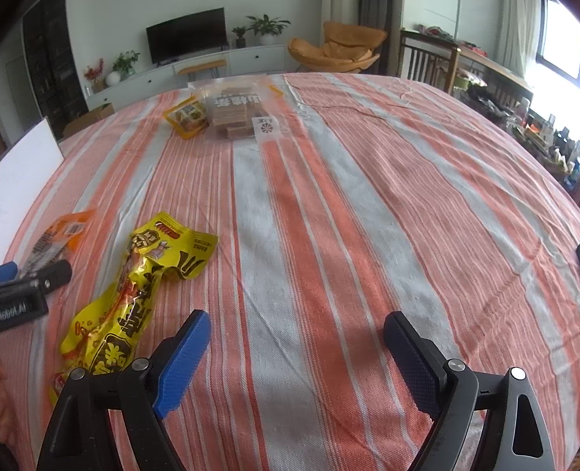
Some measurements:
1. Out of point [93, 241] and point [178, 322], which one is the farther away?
point [93, 241]
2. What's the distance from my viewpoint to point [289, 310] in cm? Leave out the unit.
12.1
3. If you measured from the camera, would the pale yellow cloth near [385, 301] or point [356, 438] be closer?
No pale yellow cloth visible.
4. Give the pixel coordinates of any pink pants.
Not visible.
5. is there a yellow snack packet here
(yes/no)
Yes.
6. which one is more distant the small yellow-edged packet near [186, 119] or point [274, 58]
point [274, 58]
